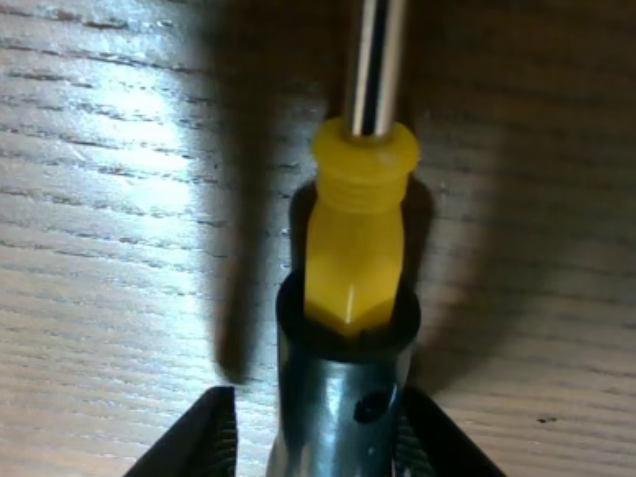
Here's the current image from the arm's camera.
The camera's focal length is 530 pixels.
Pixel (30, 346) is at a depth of 0.093 meters.
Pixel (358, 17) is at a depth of 0.051 meters.
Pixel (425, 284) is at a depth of 0.077 meters.
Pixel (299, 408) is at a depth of 0.073 meters.
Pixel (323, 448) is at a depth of 0.075 meters.
